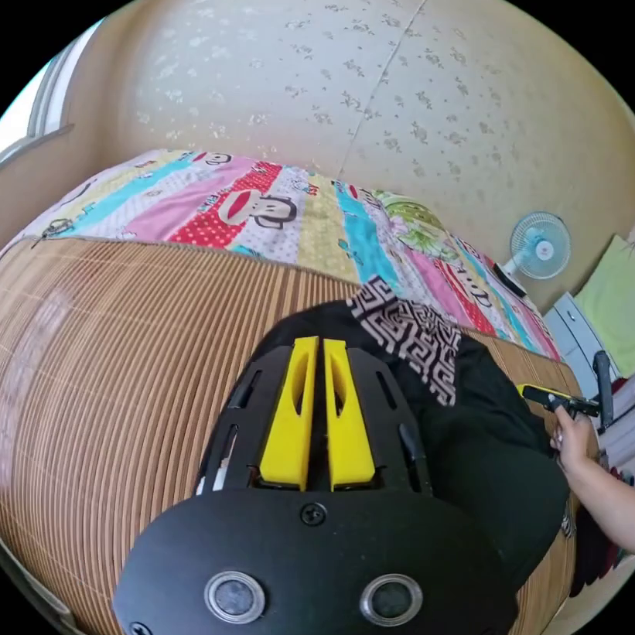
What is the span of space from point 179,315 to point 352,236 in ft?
1.635

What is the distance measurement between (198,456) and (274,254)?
0.359 metres

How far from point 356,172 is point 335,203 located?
0.404m

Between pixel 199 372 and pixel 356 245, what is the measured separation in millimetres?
495

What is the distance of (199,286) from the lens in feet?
1.006

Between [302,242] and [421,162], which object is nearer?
[302,242]

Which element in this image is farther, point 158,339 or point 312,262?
point 312,262

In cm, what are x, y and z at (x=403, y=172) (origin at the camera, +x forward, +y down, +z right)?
(94.7, -76.2, 43.0)

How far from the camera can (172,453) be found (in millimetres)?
154

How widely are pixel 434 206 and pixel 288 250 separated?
3.527ft

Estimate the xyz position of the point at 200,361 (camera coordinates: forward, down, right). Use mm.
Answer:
(230, 48, -137)

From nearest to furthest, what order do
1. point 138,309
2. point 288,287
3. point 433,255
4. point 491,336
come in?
point 138,309, point 288,287, point 491,336, point 433,255

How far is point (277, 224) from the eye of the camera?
19.78 inches

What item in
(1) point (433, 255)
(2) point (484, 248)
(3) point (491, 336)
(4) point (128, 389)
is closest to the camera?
(4) point (128, 389)

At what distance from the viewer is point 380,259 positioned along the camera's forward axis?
0.571 meters

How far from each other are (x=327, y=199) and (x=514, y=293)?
1184 millimetres

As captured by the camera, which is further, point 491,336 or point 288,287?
point 491,336

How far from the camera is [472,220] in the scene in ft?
3.560

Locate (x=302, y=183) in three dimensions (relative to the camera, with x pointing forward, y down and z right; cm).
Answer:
(79.7, -54.1, -6.0)

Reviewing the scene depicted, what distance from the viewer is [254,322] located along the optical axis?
0.291m

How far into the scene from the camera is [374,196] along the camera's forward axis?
0.980 metres

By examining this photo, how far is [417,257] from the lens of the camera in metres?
0.717

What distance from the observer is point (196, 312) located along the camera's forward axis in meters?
0.273
